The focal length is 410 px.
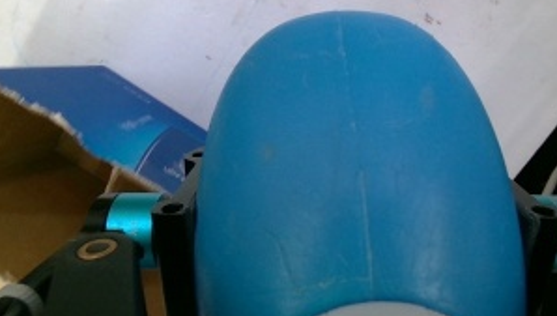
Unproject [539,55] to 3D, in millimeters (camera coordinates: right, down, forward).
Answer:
(238, -94, 355)

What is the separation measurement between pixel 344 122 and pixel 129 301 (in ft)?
0.151

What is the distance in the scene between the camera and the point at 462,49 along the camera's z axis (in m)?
0.358

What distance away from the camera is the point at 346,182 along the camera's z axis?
0.227 ft

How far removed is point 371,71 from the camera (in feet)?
0.261

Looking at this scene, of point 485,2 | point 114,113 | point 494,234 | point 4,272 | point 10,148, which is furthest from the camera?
point 485,2

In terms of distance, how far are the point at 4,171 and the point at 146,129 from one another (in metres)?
0.125

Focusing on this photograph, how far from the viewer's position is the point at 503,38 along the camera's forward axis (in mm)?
353

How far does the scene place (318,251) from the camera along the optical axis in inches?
2.57

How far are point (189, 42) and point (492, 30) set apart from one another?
0.271 metres

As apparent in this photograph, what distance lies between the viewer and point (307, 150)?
73mm

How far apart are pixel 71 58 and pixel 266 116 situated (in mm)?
361

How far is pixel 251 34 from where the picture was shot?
365mm

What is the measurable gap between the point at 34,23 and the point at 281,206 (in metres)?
0.393

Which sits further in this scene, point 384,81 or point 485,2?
point 485,2

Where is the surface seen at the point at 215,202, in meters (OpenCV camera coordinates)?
(-0.012, 0.008, 0.076)

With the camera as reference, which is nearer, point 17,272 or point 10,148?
point 17,272

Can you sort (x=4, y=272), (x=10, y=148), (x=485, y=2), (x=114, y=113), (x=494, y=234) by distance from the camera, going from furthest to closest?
(x=485, y=2)
(x=10, y=148)
(x=114, y=113)
(x=4, y=272)
(x=494, y=234)

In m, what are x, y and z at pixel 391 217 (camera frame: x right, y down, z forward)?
(0.019, 0.010, 0.066)

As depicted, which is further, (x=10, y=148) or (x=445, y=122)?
(x=10, y=148)

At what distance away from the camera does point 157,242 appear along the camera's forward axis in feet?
0.270

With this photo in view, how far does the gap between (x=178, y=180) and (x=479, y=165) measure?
8.37 inches

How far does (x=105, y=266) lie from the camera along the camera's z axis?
0.069 meters
